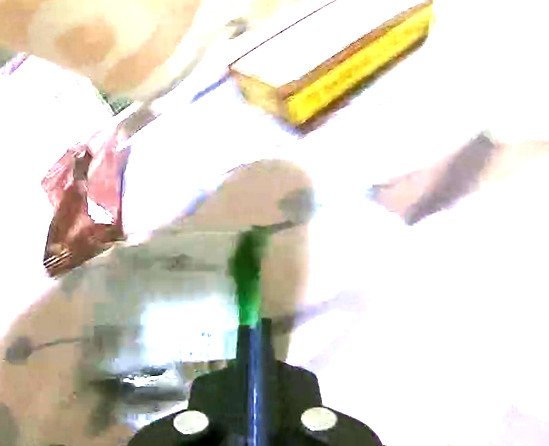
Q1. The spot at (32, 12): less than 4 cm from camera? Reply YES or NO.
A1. NO.

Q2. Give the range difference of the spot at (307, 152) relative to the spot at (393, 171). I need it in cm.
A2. 3.1

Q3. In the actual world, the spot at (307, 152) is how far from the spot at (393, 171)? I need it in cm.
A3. 4.7

